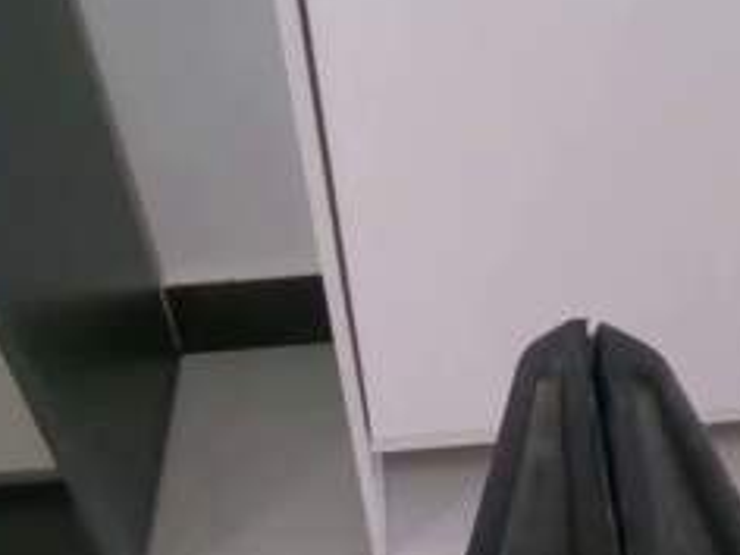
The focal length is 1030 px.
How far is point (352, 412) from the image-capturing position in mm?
643

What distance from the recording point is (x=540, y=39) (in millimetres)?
492

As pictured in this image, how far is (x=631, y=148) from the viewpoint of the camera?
52.6 cm

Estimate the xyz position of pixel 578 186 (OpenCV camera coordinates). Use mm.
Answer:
(111, -48, 542)

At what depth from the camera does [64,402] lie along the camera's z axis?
0.661m

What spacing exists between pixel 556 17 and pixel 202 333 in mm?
547

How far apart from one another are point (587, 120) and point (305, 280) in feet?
1.425

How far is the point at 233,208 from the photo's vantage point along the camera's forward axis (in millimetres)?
878

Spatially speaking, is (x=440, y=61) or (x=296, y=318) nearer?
(x=440, y=61)

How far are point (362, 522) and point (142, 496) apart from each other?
0.547 feet

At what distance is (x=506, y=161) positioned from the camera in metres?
0.533

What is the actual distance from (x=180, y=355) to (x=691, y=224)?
1.765 ft

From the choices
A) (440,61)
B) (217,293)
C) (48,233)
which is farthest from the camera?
(217,293)

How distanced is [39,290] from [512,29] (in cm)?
33.4

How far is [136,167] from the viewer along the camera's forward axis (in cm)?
85.5

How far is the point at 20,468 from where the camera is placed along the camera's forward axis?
669 millimetres

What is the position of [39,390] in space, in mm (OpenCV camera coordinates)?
(-194, 69, 633)

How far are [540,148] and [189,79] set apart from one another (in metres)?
0.367

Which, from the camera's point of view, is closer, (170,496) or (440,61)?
(440,61)

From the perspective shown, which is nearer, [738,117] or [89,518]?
[738,117]

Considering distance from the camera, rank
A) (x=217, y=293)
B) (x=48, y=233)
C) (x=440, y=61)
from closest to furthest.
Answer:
(x=440, y=61) → (x=48, y=233) → (x=217, y=293)

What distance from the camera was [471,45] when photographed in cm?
49.5

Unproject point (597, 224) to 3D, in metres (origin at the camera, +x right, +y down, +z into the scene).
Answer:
(0.125, -0.029, 0.555)
